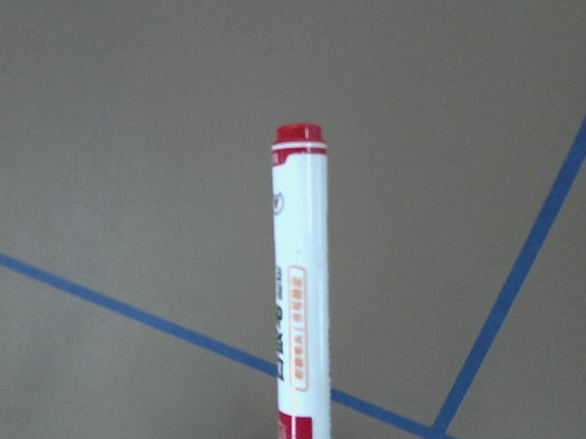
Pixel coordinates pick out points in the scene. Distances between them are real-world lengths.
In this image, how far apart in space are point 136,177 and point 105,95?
0.060 meters

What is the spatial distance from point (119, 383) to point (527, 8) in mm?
387

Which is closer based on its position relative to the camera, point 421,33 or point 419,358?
point 421,33

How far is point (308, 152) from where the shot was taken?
0.125 m

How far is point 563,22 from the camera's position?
30.0 centimetres

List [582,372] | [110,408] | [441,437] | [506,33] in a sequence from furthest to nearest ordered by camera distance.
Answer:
[110,408] > [441,437] > [582,372] > [506,33]

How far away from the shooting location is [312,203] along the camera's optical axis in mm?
127

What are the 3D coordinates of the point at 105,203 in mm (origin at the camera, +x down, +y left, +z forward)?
(-12, 137, 372)

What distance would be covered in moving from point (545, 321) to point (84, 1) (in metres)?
0.368

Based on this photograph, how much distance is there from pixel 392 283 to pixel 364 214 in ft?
0.169

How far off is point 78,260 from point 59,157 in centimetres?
7.9

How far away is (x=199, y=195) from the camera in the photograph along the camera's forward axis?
14.15 inches

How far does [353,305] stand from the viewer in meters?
0.361

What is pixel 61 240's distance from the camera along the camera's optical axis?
38.6cm

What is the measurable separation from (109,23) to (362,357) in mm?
286

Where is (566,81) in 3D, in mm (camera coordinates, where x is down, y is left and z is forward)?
(-79, -157, 307)

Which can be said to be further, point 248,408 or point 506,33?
point 248,408

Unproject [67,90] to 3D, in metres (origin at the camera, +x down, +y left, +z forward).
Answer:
(-0.090, 0.157, 0.355)

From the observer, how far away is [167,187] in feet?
1.187

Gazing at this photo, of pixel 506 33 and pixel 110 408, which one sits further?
pixel 110 408

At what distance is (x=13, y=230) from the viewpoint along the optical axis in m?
0.390

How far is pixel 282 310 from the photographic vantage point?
0.132 meters

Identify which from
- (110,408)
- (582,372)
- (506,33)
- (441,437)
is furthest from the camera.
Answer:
(110,408)
